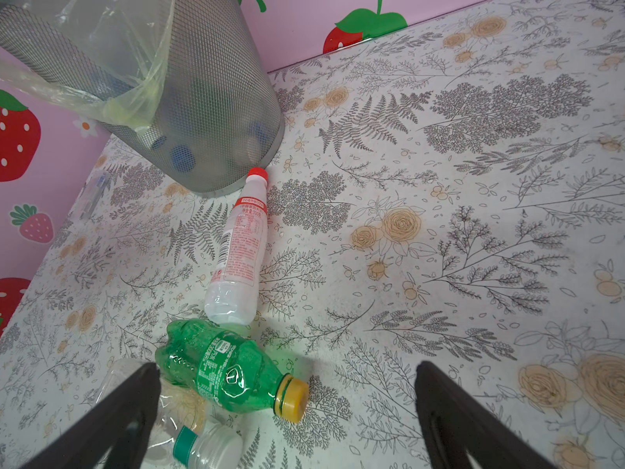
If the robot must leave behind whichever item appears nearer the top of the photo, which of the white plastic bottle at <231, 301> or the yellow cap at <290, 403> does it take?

the yellow cap

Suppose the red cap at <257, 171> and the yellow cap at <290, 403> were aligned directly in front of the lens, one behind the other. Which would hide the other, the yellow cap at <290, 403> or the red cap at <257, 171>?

the yellow cap

